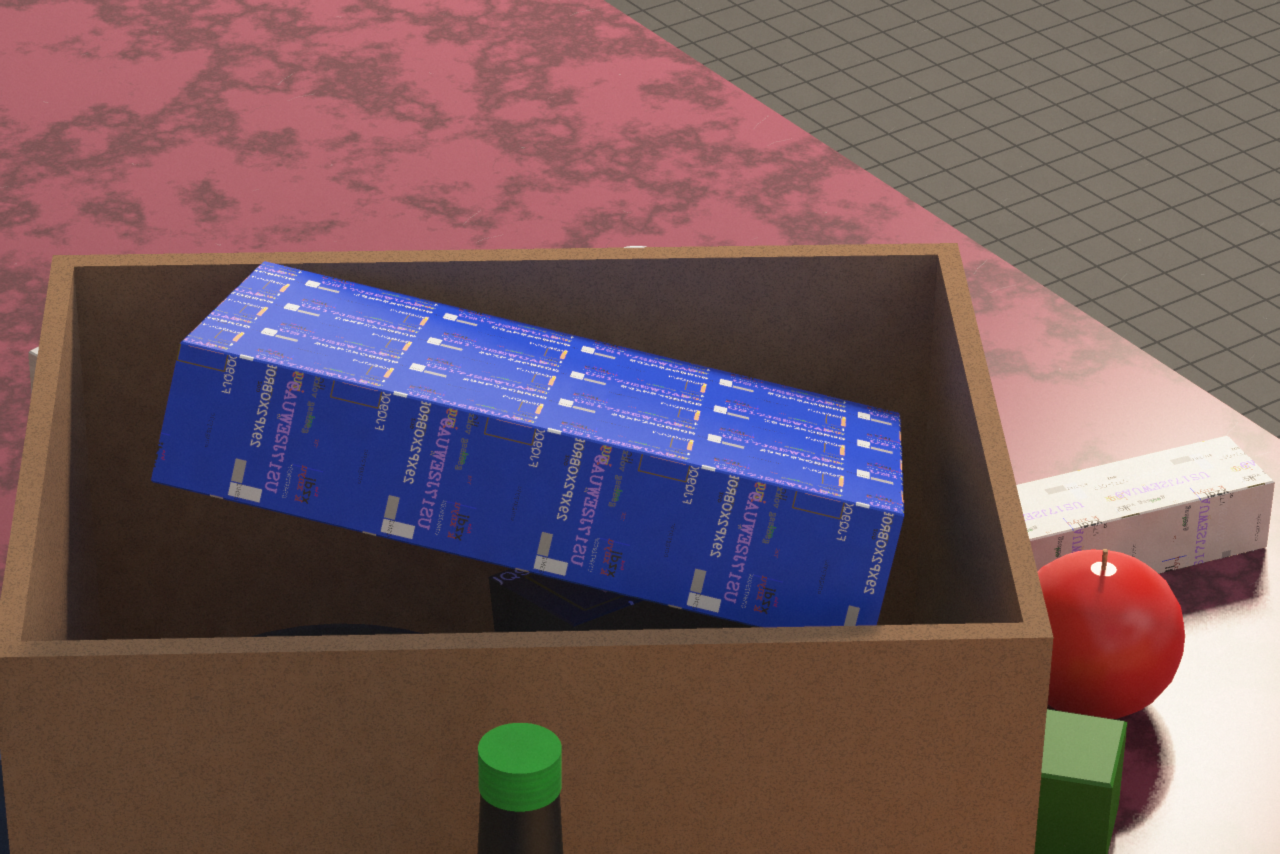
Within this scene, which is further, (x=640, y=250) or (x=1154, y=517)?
(x=1154, y=517)

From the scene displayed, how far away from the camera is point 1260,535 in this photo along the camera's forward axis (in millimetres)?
1900

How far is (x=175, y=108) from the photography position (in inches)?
89.72

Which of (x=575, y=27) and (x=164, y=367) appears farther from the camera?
(x=575, y=27)

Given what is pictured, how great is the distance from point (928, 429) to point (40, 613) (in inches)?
17.21

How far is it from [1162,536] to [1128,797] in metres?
0.18

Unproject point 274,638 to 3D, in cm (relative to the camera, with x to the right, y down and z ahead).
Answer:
(-13.8, 8.0, 145.6)

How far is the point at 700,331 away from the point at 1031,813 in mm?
314

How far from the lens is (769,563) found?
1493 millimetres

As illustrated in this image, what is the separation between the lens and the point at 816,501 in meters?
1.49

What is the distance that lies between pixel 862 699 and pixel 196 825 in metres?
0.26

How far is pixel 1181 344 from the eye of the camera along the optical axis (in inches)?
128.36

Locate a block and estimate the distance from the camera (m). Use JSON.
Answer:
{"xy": [1079, 783], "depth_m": 1.669}

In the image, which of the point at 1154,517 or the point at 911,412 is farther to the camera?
the point at 1154,517

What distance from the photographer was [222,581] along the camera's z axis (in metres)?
1.78

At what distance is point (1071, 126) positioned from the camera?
141.20 inches

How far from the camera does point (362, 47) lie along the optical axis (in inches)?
92.47

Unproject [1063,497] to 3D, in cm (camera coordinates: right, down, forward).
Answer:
(20.5, 3.4, 187.0)
